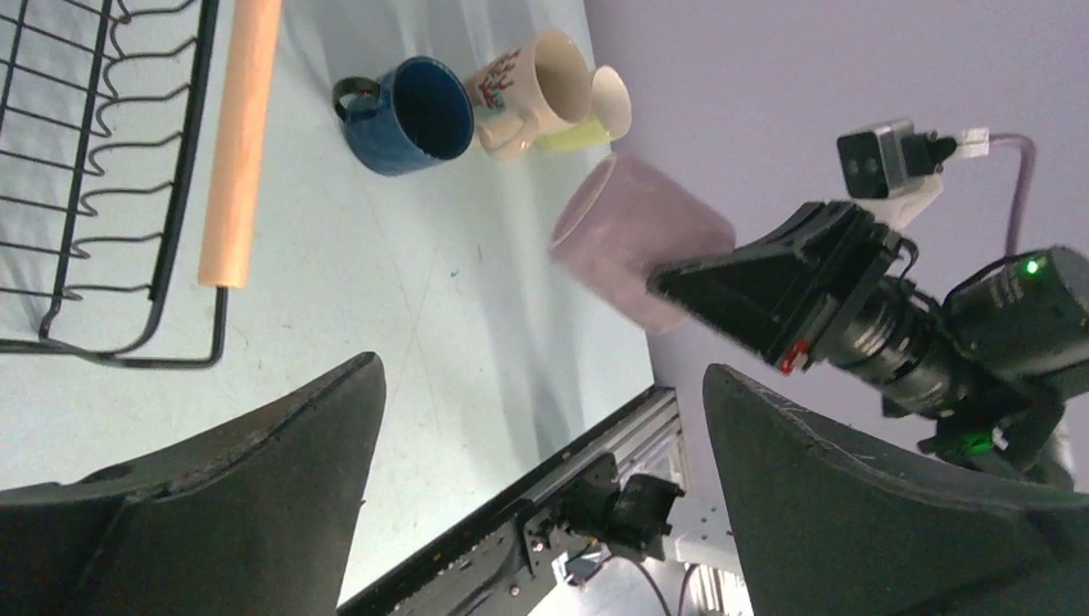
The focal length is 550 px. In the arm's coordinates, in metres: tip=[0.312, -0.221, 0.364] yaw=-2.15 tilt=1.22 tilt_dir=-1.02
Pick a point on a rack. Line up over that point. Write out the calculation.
Rack: at (81, 182)
Going straight down, the gripper lands at: (154, 384)
Gap right in the picture ≈ -0.053 m
Gap up in the picture ≈ 0.125 m
Picture right, in the arm's axes = (cos(yaw), sin(yaw)) = (cos(-2.15), sin(-2.15)) = (-0.547, -0.837)
Picture up, in the arm's axes = (-sin(yaw), cos(yaw)) = (0.837, -0.547)
Move = gap right × picture right + gap up × picture up = -0.053 × (-0.547, -0.837) + 0.125 × (0.837, -0.547) = (0.134, -0.024) m
New position = tip + move = (0.312, -0.221) + (0.134, -0.024) = (0.446, -0.245) m
Distance to move = √(0.134² + (-0.024)²) = 0.136 m
Lined up before the move (within 0.02 m)? 0.136 ≥ 0.02, so no
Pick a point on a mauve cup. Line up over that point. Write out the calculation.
Mauve cup: at (637, 225)
Going straight down, the gripper lands at: (154, 384)
Gap right in the picture ≈ 0.147 m
Gap up in the picture ≈ 0.087 m
Picture right, in the arm's axes = (cos(yaw), sin(yaw)) = (cos(-2.15), sin(-2.15)) = (-0.547, -0.837)
Picture up, in the arm's axes = (-sin(yaw), cos(yaw)) = (0.837, -0.547)
Move = gap right × picture right + gap up × picture up = 0.147 × (-0.547, -0.837) + 0.087 × (0.837, -0.547) = (-0.008, -0.171) m
New position = tip + move = (0.312, -0.221) + (-0.008, -0.171) = (0.304, -0.392) m
Distance to move = √((-0.008)² + (-0.171)²) = 0.171 m
Lined up before the move (within 0.02 m)? 0.171 ≥ 0.02, so no
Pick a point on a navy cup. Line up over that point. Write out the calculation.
Navy cup: at (414, 146)
Going straight down, the gripper lands at: (154, 384)
Gap right in the picture ≈ 0.149 m
Gap up in the picture ≈ 0.198 m
Picture right, in the arm's axes = (cos(yaw), sin(yaw)) = (cos(-2.15), sin(-2.15)) = (-0.547, -0.837)
Picture up, in the arm's axes = (-sin(yaw), cos(yaw)) = (0.837, -0.547)
Move = gap right × picture right + gap up × picture up = 0.149 × (-0.547, -0.837) + 0.198 × (0.837, -0.547) = (0.084, -0.233) m
New position = tip + move = (0.312, -0.221) + (0.084, -0.233) = (0.396, -0.454) m
Distance to move = √(0.084² + (-0.233)²) = 0.248 m
Lined up before the move (within 0.02 m)? 0.248 ≥ 0.02, so no
